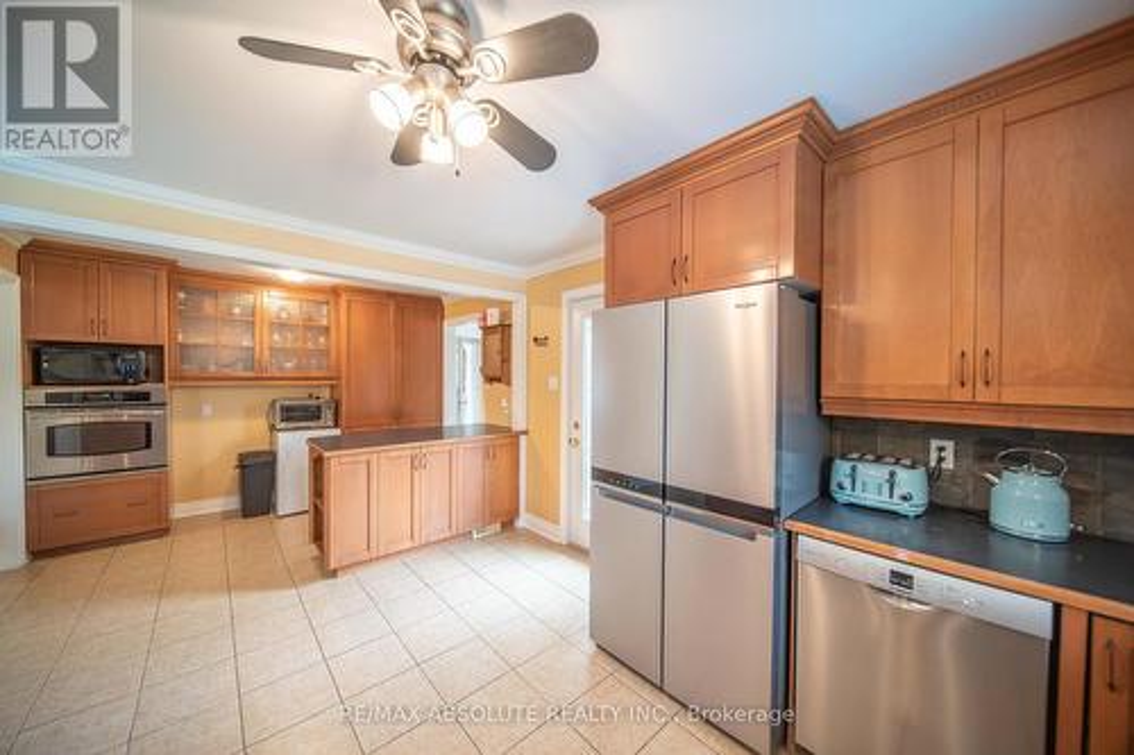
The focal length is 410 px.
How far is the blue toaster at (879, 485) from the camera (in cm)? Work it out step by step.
Opposite edges: (829, 475), (930, 491)
Physical size ≈ 40.2 cm
Size in the image = √((930 - 829)² + (491 - 475)²) = 102 px
Depth = focal length × physical size / size in the image = 410 × 40.2 / 102 = 161.6 cm
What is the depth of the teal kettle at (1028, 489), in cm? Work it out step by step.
Opposite edges: (1029, 447), (1029, 540)
Physical size ≈ 31.3 cm
Size in the image = 540 - 447 = 93 px
Depth = focal length × physical size / size in the image = 410 × 31.3 / 93 = 138.0 cm
